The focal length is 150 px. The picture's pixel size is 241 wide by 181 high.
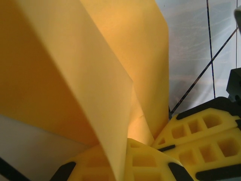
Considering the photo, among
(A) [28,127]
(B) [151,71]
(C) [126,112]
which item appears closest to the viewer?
(A) [28,127]

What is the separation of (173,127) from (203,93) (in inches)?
3.61

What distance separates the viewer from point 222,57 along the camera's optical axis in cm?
20.2

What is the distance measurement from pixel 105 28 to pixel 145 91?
1.99 inches

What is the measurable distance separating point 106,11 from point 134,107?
2.29 inches

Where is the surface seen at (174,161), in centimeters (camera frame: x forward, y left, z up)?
(6.4, -2.4, -3.0)

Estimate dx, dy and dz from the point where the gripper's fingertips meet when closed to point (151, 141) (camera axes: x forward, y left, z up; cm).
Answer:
(2.3, -2.3, -0.5)

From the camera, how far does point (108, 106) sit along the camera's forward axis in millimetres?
68

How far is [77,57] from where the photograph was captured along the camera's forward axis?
0.193 ft

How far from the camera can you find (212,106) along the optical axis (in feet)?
0.350

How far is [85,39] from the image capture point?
0.202 ft

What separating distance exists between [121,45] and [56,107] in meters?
0.048

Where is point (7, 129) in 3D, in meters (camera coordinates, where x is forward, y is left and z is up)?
(0.056, 0.043, -0.015)

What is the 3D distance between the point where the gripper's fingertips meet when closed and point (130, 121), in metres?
0.016

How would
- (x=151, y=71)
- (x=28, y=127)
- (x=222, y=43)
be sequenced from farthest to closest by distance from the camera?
(x=222, y=43) > (x=151, y=71) > (x=28, y=127)

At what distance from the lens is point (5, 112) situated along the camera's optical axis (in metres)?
0.055

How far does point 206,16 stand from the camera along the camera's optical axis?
0.499ft

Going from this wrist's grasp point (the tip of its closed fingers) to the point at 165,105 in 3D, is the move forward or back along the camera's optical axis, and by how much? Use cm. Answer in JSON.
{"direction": "forward", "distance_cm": 3.1}

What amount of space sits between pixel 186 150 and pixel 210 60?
0.413ft

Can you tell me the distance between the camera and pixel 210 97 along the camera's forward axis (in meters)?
0.196

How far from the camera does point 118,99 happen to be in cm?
7.4

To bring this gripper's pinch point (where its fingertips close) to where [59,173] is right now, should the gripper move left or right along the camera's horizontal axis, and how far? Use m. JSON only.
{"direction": "left", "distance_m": 0.024}

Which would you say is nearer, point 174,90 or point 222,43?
point 174,90

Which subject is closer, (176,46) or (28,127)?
(28,127)

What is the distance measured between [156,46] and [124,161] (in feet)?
0.256

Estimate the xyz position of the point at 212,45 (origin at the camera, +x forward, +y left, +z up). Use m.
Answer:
(0.174, -0.110, 0.054)

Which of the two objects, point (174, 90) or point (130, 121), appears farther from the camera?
point (174, 90)
